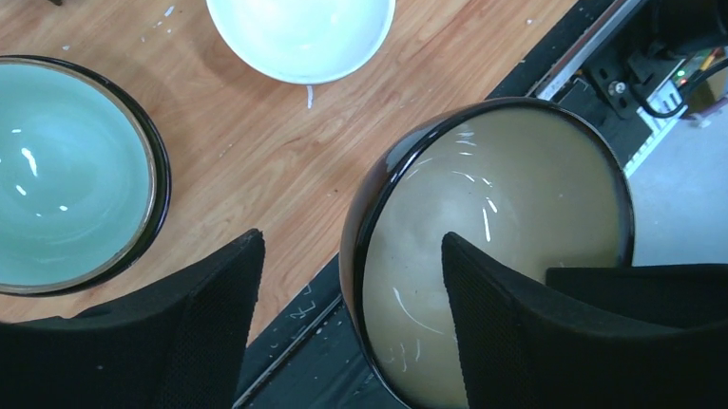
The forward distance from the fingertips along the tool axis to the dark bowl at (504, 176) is 1.4 in.
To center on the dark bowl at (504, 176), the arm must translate right.
